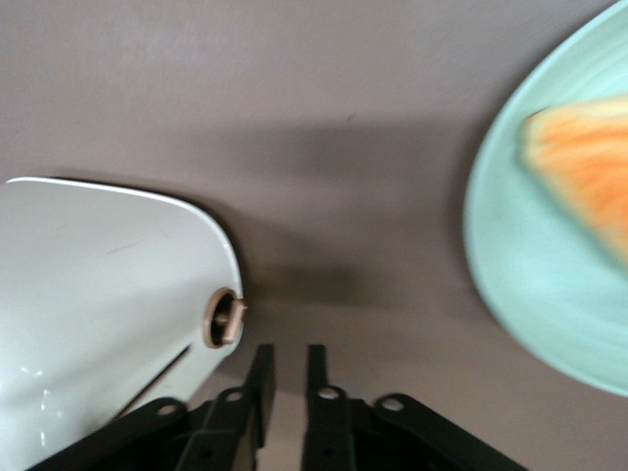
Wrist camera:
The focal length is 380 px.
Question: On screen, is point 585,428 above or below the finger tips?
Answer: Point 585,428 appears below the finger tips in the image.

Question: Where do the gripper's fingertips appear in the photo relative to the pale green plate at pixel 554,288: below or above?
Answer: In the photo, the gripper's fingertips are below the pale green plate at pixel 554,288.

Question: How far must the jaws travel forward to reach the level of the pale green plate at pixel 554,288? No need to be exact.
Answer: Around 5 cm to go.

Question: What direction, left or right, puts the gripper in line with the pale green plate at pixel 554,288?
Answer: Right, judging by the image.

